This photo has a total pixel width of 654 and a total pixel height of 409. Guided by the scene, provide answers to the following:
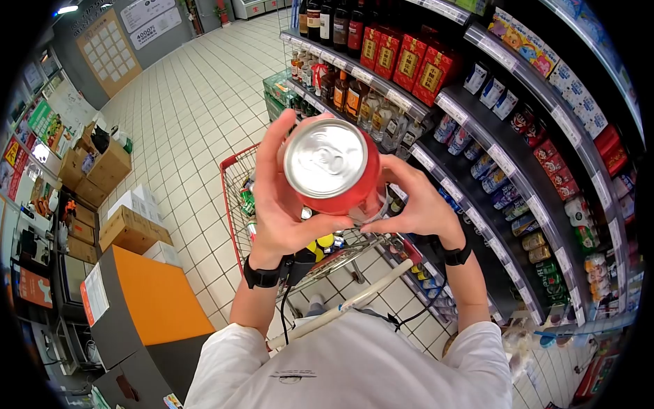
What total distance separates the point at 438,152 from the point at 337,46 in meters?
0.583

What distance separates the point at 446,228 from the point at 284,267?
23.3cm

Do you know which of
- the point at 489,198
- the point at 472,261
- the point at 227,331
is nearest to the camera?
the point at 227,331

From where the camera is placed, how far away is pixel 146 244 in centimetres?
112.6

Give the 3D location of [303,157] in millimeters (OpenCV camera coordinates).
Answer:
(-16, -33, 147)

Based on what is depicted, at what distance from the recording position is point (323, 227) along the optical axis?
17.8cm

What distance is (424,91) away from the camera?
0.549 metres

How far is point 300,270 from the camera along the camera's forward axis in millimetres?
295

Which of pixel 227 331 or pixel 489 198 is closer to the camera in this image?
pixel 227 331

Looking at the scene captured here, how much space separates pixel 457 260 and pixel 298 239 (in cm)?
24.7

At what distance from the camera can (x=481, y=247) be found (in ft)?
2.915

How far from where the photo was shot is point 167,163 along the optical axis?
70.28 inches

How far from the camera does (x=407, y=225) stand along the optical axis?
0.261 metres

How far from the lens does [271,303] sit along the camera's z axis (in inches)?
13.22

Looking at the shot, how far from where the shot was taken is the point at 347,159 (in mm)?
139

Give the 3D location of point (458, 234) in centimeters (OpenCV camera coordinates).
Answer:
(19.0, 4.4, 26.9)

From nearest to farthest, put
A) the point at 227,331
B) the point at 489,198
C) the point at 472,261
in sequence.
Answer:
1. the point at 227,331
2. the point at 472,261
3. the point at 489,198

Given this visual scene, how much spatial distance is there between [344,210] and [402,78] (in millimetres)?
629

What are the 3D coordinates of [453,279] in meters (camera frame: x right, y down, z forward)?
(0.232, 0.137, 0.328)

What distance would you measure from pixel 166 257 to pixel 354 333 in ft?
5.044

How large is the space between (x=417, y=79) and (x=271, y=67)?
2561mm
